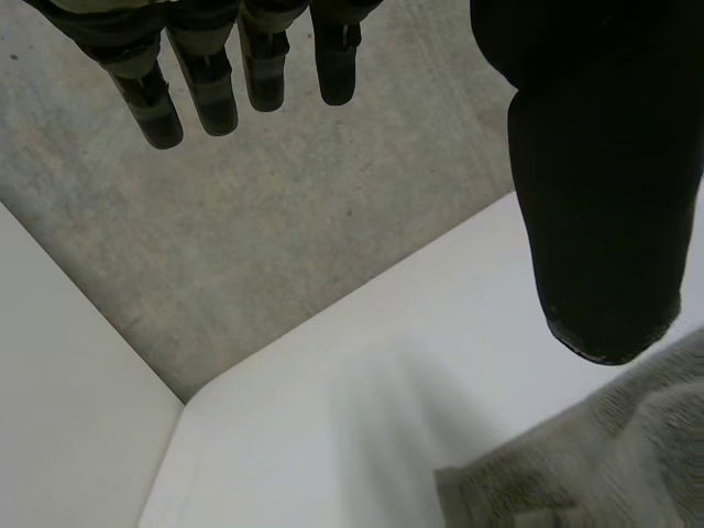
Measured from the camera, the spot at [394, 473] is 29.8 cm away.
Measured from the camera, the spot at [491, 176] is 61.6 cm away.
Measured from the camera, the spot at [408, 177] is 60.0 cm away.
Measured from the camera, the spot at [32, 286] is 49.5 cm away.
